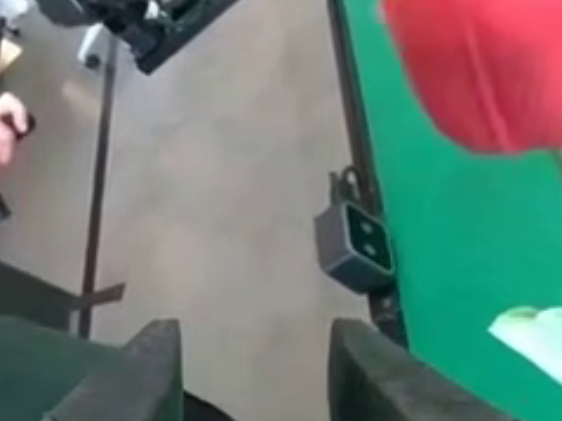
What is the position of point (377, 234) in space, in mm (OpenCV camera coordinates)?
(62, 16, 518)

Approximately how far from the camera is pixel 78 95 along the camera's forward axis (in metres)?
3.44

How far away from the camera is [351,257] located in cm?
48.4

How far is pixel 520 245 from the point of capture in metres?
0.46

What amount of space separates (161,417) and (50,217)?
3.13 m

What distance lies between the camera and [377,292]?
512 mm

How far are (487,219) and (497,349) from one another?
8.5 centimetres

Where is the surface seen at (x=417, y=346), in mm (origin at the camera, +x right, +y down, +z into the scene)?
(82, 84, 479)

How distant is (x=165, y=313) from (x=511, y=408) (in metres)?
1.85

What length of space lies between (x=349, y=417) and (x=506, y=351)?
368 mm

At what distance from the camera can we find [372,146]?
59.1cm

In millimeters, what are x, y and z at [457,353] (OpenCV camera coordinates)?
(101, 84, 459)

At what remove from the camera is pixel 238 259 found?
6.813ft

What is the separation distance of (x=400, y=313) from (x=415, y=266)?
3.3 centimetres

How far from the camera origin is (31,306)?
235.6cm

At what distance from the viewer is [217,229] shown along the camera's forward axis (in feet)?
7.28

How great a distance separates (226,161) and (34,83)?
2058 millimetres

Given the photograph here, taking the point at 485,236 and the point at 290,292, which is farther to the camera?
the point at 290,292

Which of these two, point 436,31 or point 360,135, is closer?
point 436,31

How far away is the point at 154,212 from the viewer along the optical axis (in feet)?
8.23

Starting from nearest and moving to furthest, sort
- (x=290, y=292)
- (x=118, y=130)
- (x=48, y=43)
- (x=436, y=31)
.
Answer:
(x=436, y=31)
(x=290, y=292)
(x=118, y=130)
(x=48, y=43)

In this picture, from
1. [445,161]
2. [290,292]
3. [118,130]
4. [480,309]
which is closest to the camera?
[480,309]

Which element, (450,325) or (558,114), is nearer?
(558,114)
